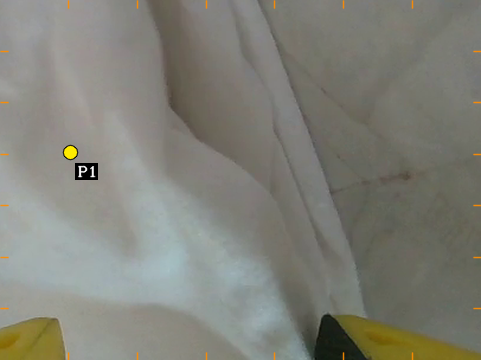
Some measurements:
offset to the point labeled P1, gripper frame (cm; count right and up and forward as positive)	[-3, 3, 3]
